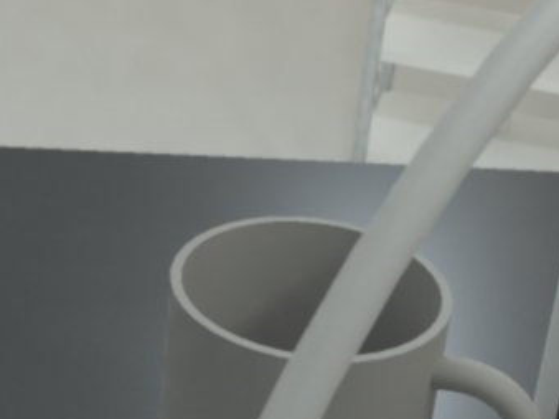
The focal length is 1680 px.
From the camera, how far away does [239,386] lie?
46.2cm

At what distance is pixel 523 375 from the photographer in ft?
2.018

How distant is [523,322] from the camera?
2.129 ft

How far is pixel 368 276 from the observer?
0.680 ft
